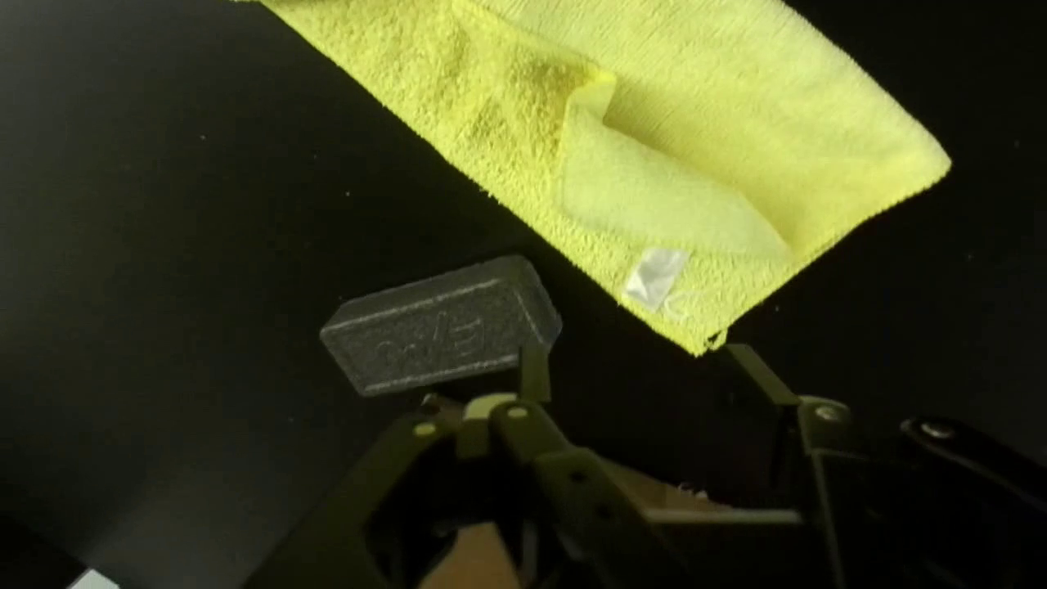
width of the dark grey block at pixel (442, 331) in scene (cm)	5.6
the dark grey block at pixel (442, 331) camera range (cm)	31.5
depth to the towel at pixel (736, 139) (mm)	242
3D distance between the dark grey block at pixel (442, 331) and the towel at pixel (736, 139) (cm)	16.9
